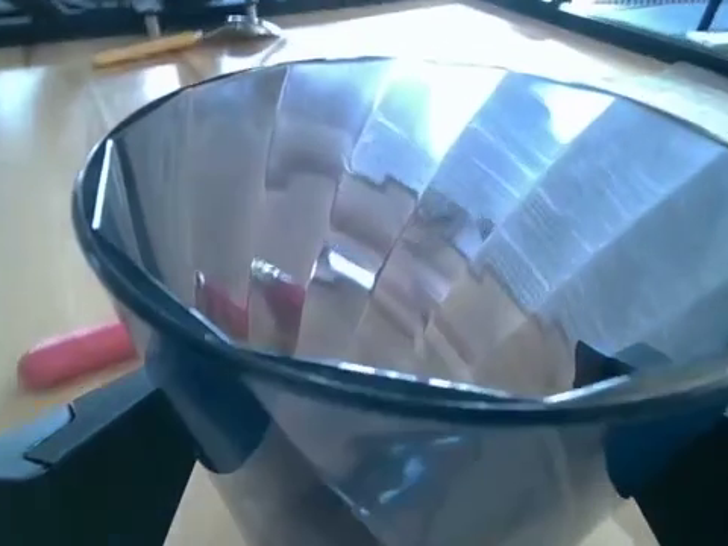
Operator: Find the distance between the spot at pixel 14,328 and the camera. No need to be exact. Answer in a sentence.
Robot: The spot at pixel 14,328 is at a depth of 21 centimeters.
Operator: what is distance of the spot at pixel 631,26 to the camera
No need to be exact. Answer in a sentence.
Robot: The range from the camera to the spot at pixel 631,26 is 53 centimeters.
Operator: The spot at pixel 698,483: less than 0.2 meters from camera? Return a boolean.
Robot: true
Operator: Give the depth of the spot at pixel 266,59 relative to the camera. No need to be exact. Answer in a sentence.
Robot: The estimated depth of the spot at pixel 266,59 from the camera is 47 centimeters.
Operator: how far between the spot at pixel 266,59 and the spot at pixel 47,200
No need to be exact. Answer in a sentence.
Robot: The straight-line distance between the spot at pixel 266,59 and the spot at pixel 47,200 is 27 centimeters.
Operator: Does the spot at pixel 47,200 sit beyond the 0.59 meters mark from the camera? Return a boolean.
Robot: false
